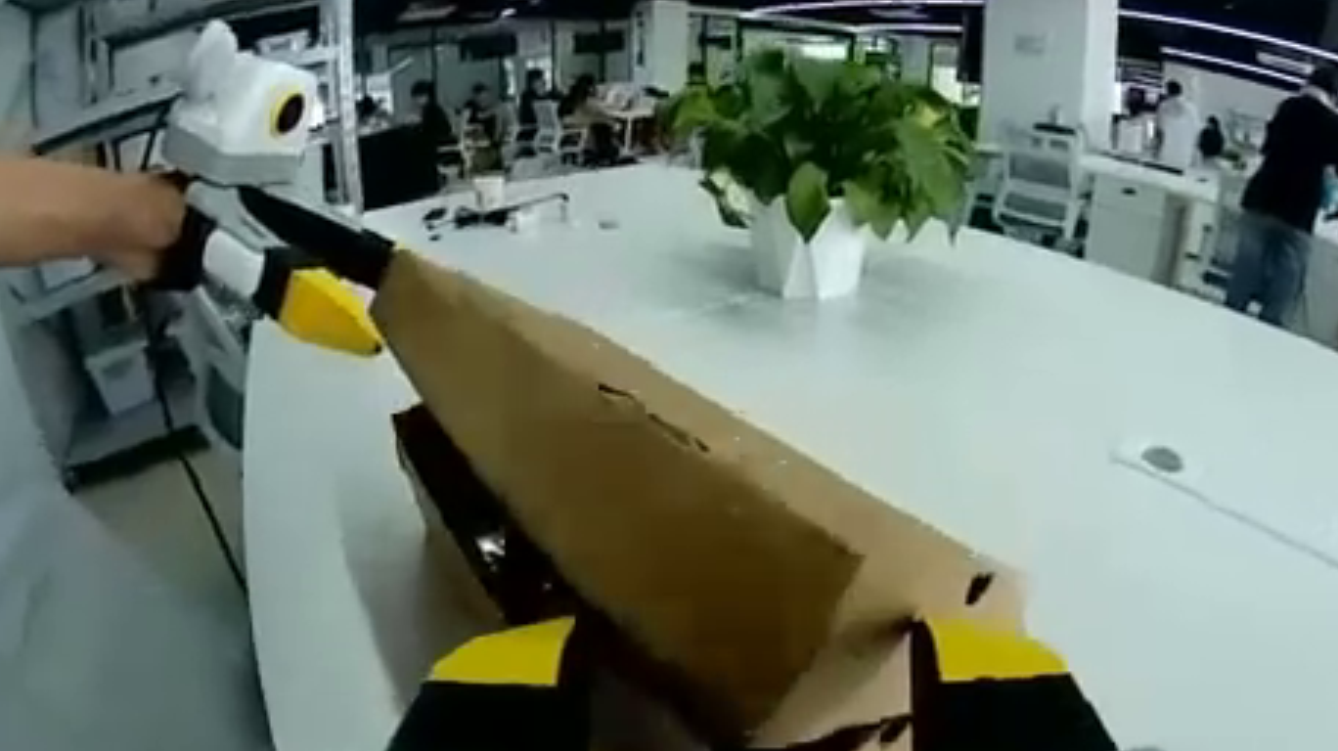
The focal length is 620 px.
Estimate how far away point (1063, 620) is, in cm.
28.7
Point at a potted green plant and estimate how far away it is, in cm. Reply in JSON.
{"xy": [828, 154], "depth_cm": 62.4}
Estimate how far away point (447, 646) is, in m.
0.268
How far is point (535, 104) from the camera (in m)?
5.583
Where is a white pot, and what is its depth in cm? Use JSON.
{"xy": [828, 265], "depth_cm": 72.2}
